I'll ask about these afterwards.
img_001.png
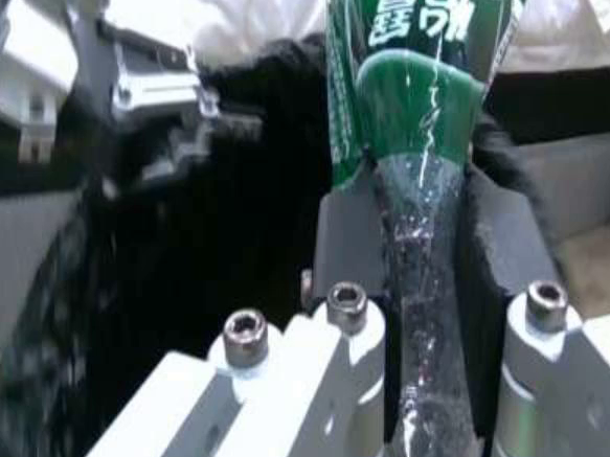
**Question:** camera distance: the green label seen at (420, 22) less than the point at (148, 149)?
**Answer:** yes

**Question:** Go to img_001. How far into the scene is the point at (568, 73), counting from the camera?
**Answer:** 98.7 centimetres

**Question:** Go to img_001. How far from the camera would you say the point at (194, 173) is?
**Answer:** 27.6 centimetres

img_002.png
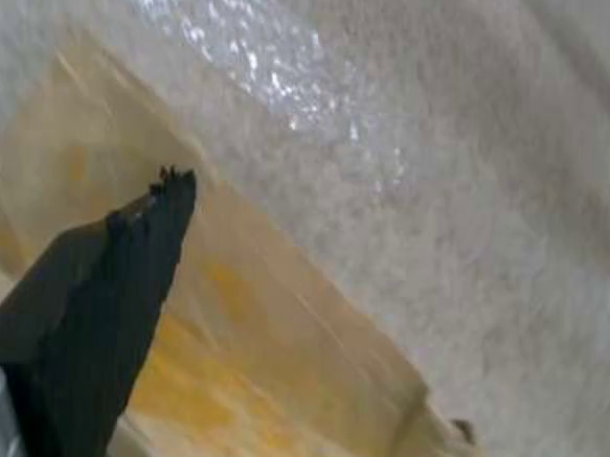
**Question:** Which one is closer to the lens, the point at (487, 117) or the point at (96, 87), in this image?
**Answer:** the point at (96, 87)

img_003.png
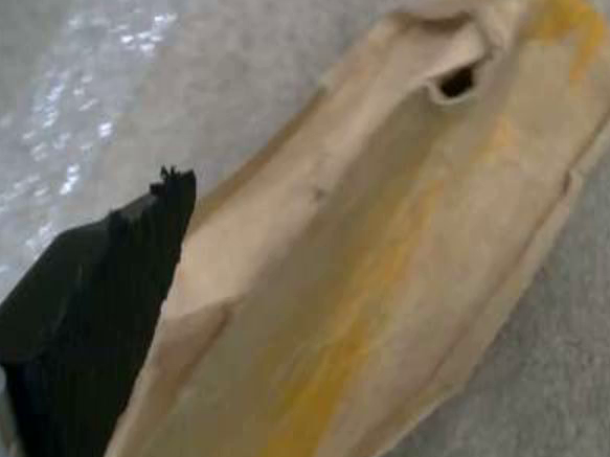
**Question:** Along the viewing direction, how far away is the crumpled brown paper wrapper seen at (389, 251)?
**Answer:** 14.8 centimetres

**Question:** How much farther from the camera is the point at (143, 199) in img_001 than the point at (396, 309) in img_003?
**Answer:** 11.6 centimetres

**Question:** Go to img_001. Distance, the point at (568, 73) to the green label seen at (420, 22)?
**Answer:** 103.5 centimetres

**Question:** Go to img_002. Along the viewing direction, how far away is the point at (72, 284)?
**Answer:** 8.3 centimetres

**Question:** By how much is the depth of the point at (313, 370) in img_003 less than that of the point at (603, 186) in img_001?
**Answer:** 96.0 centimetres

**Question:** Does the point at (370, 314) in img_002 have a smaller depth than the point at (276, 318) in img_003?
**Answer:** no

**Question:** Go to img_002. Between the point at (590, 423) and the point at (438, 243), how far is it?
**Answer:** 14.8 centimetres

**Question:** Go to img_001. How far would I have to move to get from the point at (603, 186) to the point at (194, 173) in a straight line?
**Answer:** 112.5 centimetres

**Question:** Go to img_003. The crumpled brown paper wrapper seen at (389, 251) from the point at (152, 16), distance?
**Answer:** 13.2 centimetres

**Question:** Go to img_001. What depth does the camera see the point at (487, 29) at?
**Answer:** 11.7 centimetres

